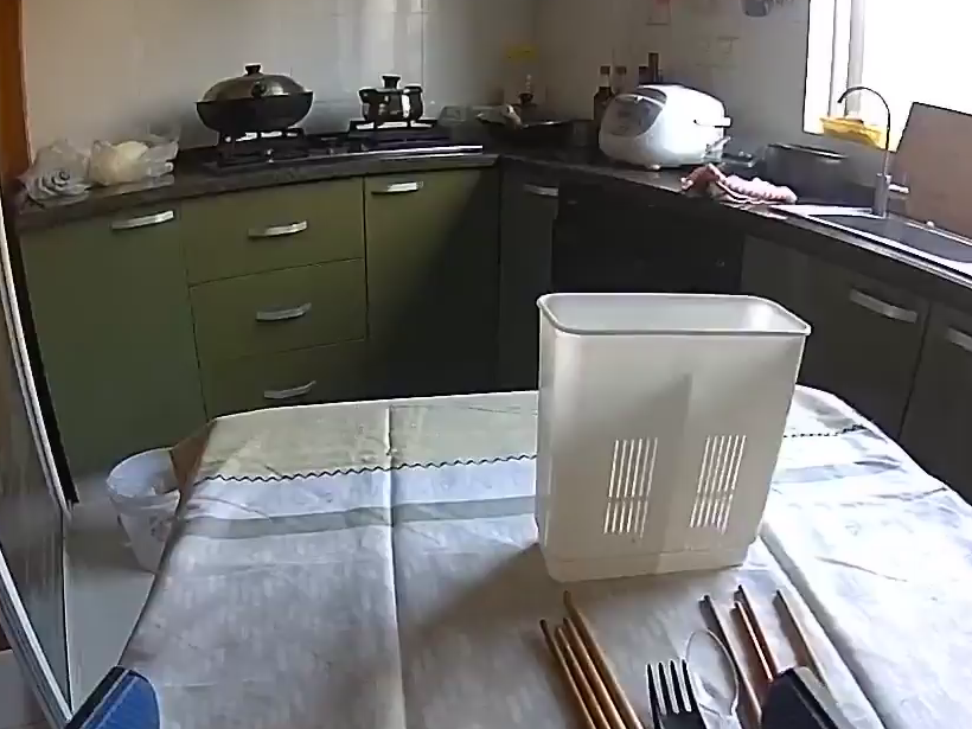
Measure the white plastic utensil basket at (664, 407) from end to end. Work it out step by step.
Real span ≈ 16.3 cm
Opposite edges: (672, 570), (674, 294)
Apparent span = √((674 - 672)² + (570 - 294)²) = 276 px
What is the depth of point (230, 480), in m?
0.524
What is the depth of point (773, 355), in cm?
35.5
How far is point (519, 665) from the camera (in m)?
0.367
